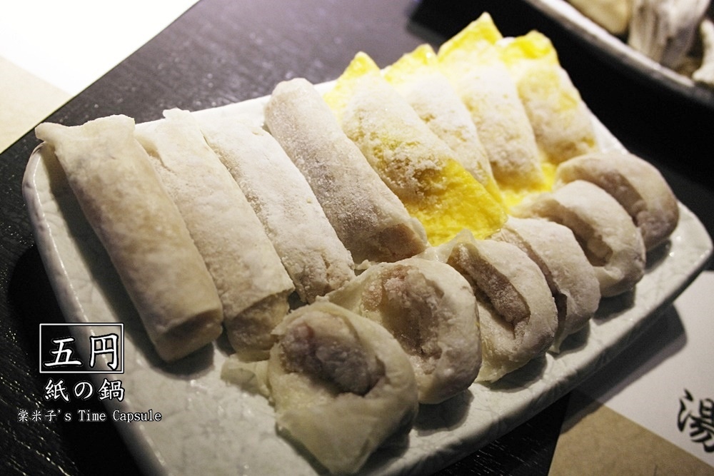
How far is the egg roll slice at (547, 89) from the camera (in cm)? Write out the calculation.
Edge pixels: (523, 35), (575, 156)
Real size ≈ 6.1 cm
Size in the image = √((575 - 523)² + (156 - 35)²) = 132 px
Focal length ≈ 710 px
Distance = focal length · real size / size in the image = 710 · 6.1 / 132 = 32.8 cm
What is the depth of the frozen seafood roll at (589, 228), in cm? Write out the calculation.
Edge pixels: (528, 196), (631, 289)
Real size ≈ 5.5 cm
Size in the image = √((631 - 528)² + (289 - 196)²) = 139 px
Distance = focal length · real size / size in the image = 710 · 5.5 / 139 = 28.1 cm
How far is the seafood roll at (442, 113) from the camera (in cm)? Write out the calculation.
Edge pixels: (386, 67), (502, 198)
Real size ≈ 7.4 cm
Size in the image = √((502 - 386)² + (198 - 67)²) = 175 px
Distance = focal length · real size / size in the image = 710 · 7.4 / 175 = 30.0 cm
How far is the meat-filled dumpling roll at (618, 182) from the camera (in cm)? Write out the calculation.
Edge pixels: (564, 161), (666, 240)
Real size ≈ 5.4 cm
Size in the image = √((666 - 564)² + (240 - 161)²) = 129 px
Distance = focal length · real size / size in the image = 710 · 5.4 / 129 = 29.7 cm
